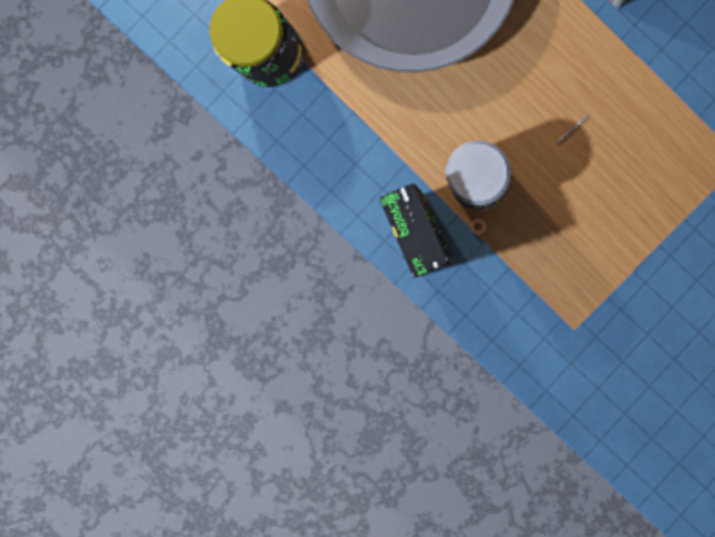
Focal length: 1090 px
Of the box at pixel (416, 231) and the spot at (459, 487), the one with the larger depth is the spot at (459, 487).
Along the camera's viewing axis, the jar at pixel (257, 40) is one hundred twelve centimetres out.
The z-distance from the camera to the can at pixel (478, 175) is one hundred ten centimetres.
